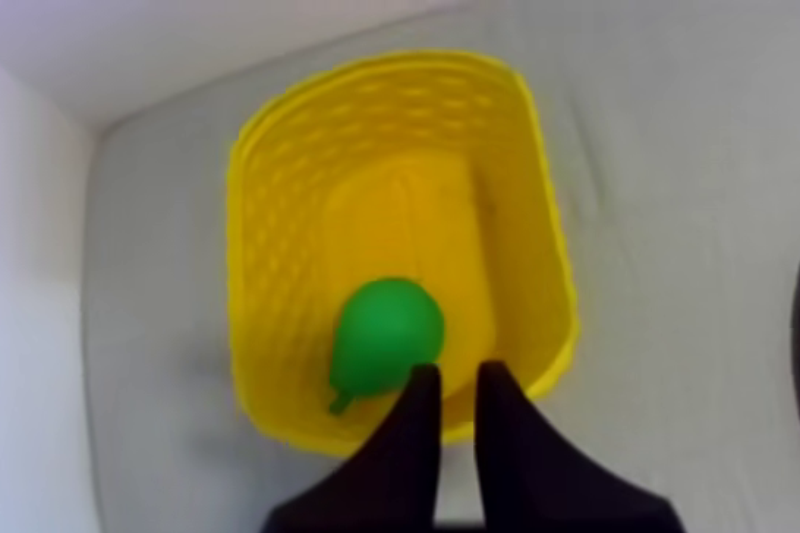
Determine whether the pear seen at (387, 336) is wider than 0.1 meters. no
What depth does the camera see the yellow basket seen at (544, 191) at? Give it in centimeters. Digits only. 29.2
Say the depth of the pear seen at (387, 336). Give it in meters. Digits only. 0.355
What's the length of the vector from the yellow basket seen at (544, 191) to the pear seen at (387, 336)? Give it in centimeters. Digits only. 13.6
